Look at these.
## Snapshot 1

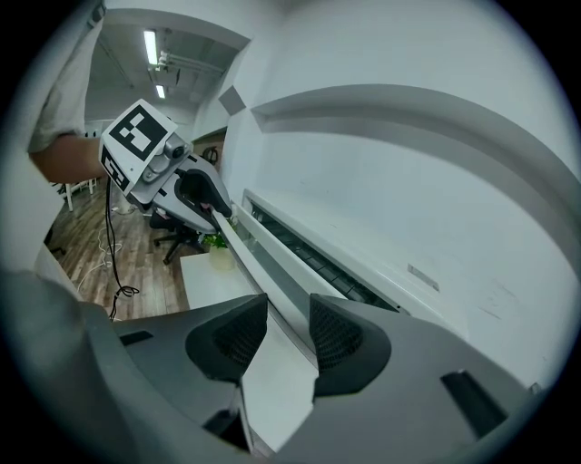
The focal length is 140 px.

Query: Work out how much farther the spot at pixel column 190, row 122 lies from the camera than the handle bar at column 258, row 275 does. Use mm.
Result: 3173
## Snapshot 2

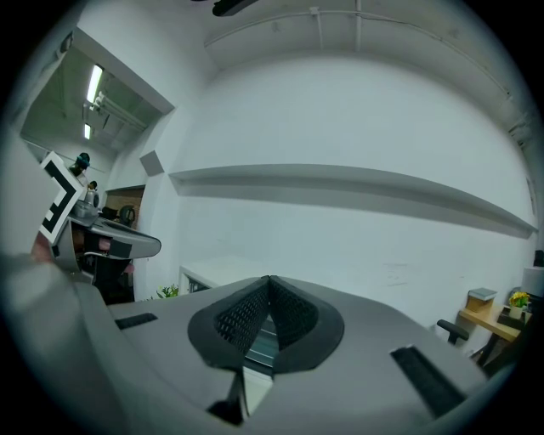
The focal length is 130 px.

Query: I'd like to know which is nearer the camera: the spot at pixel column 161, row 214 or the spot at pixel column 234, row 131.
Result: spot at pixel column 234, row 131
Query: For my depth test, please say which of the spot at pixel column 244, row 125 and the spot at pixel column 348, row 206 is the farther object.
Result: spot at pixel column 244, row 125
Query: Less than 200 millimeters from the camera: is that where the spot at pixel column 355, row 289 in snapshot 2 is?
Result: nope
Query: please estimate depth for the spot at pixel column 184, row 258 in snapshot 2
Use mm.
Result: 889
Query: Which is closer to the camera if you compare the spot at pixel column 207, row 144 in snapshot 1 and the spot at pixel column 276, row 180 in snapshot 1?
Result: spot at pixel column 276, row 180 in snapshot 1
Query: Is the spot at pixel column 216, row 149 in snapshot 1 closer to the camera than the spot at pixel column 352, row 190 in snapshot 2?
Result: nope
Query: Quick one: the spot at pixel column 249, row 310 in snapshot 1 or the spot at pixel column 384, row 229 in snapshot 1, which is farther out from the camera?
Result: spot at pixel column 384, row 229 in snapshot 1
